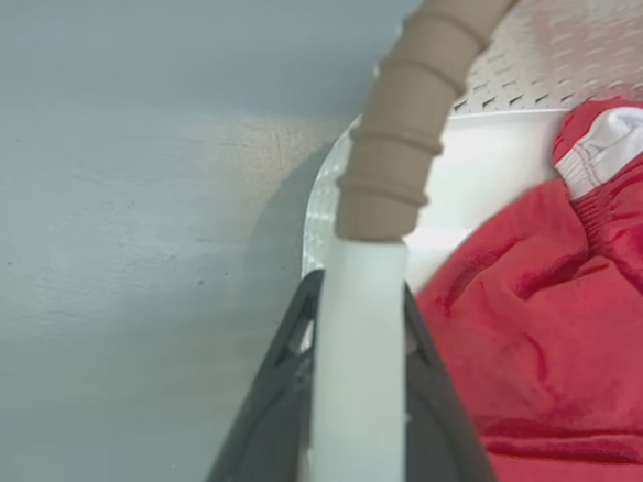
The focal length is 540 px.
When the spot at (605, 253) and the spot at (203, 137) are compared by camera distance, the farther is the spot at (203, 137).
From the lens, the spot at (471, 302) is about 18.3 cm away.
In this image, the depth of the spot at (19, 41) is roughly 19.5 cm.
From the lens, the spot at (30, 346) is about 19.5 cm away.
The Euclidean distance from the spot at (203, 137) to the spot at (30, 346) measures 9.9 cm.
